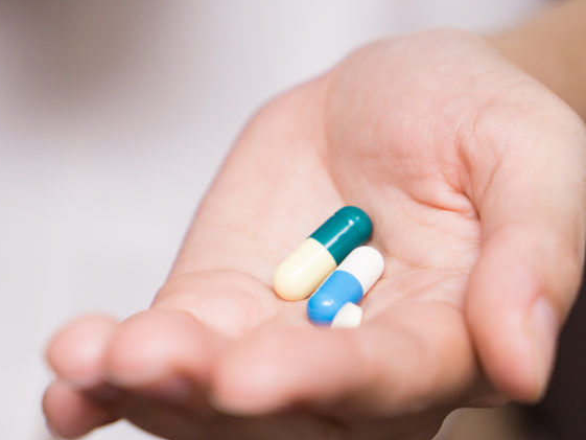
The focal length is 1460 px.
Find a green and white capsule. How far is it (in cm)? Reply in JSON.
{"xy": [322, 253], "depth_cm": 24.3}
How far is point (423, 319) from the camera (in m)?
0.199
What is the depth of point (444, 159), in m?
0.226
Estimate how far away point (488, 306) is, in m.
0.191
